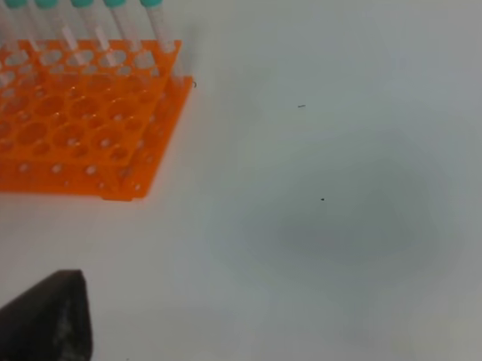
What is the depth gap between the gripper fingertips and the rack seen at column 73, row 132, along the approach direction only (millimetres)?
370 mm

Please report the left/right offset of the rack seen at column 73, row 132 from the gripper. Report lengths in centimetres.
left by 18.8 cm

